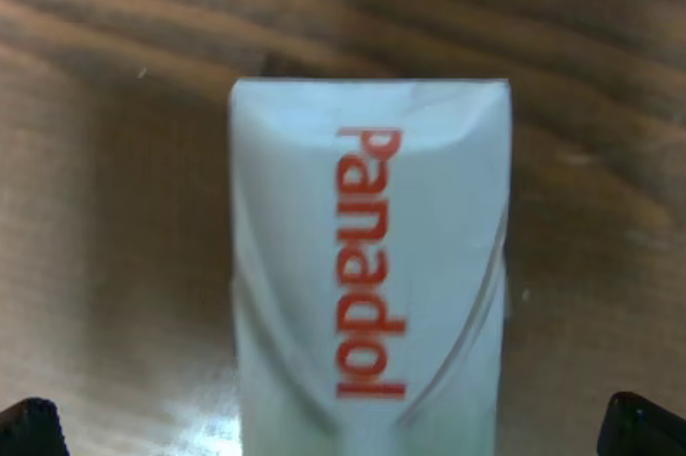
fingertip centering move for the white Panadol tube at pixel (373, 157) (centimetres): right 1.0, up 4.1
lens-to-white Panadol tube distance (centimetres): 9.4
